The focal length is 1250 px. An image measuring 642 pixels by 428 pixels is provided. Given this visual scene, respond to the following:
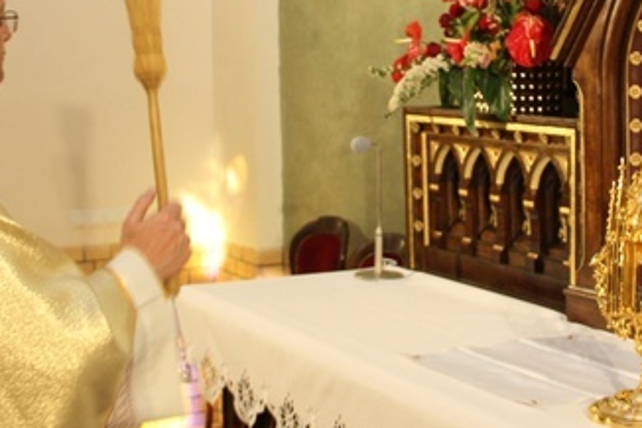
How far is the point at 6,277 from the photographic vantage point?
7.74ft

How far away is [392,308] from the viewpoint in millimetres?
3436

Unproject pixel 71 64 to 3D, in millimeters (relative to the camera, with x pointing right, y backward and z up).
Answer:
(-1363, -6956, 826)

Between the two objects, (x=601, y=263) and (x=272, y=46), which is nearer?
(x=601, y=263)

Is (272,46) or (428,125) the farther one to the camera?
(272,46)

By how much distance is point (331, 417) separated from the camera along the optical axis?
9.29ft

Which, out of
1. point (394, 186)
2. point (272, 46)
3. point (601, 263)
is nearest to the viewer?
point (601, 263)

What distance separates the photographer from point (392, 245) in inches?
194

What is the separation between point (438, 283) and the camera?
3.74 m

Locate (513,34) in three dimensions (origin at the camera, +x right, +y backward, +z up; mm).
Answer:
(540, -3460, 503)

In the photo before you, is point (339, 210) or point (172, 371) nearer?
point (172, 371)

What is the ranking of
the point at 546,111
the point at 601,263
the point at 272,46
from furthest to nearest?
the point at 272,46 > the point at 546,111 > the point at 601,263

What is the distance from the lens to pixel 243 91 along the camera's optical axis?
687 centimetres

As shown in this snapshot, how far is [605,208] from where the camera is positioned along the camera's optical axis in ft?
10.0

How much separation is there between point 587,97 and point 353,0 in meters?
3.01

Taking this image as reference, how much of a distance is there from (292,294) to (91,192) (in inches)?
139

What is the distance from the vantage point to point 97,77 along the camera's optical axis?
23.0 feet

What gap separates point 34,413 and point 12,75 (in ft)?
15.5

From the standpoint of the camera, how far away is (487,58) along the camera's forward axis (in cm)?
357

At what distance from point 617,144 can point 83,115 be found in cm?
451

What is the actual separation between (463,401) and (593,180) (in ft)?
2.95

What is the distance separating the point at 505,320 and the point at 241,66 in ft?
12.9

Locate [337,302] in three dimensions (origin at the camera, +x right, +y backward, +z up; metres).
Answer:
(0.05, -3.56, -0.25)
